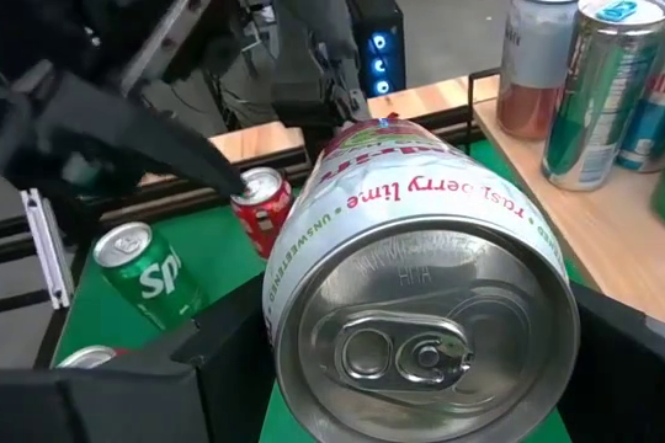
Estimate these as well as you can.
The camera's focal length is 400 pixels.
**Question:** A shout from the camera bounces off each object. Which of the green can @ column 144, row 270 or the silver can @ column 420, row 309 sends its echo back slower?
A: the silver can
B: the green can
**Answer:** B: the green can

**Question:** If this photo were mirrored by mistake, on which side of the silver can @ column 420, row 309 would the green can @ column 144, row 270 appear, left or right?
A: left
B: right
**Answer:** B: right

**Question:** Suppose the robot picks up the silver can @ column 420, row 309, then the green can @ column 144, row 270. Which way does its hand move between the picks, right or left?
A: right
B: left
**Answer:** B: left

